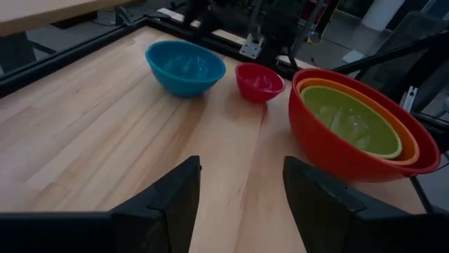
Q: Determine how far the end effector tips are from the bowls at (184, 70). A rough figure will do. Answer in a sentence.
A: The gap between the jaw tips and the bowls at (184, 70) is about 42 centimetres.
